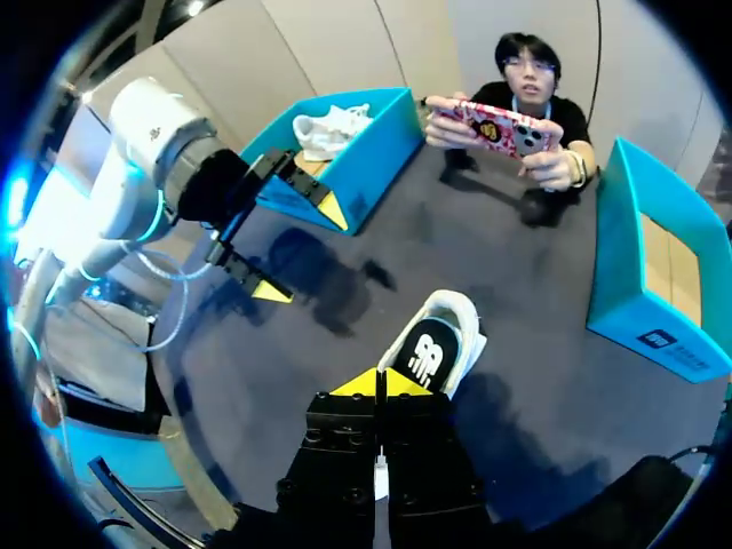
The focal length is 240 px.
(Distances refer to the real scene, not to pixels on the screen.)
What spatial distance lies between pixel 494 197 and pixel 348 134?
31.8 centimetres

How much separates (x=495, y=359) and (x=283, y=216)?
51.0 cm

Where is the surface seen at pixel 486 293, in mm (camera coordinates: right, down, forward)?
(147, 17, 317)

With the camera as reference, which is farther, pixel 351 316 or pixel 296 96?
pixel 296 96

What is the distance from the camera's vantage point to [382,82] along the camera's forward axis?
1.578 metres

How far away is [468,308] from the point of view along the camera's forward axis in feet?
0.685

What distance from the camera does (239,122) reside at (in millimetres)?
1353

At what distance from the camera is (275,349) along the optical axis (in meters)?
0.378

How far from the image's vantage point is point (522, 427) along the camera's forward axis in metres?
0.230

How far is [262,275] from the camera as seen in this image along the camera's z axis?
0.722 feet

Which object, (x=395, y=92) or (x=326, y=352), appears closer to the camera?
(x=326, y=352)

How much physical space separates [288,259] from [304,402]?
27.0cm

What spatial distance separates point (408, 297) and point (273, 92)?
2.124 meters

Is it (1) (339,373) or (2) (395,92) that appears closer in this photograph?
(1) (339,373)

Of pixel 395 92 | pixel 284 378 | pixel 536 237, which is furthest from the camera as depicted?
pixel 395 92

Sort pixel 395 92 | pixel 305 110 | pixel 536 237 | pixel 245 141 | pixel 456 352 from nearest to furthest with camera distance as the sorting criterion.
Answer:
1. pixel 456 352
2. pixel 536 237
3. pixel 395 92
4. pixel 305 110
5. pixel 245 141

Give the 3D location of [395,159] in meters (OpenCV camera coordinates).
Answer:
(0.025, -0.236, 0.426)

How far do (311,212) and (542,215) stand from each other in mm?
409

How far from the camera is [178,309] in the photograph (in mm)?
531

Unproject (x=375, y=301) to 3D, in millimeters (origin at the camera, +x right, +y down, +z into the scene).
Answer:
(-10, 30, 361)

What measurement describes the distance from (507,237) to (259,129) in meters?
2.049

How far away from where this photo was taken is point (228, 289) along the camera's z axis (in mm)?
477

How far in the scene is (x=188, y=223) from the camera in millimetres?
1246
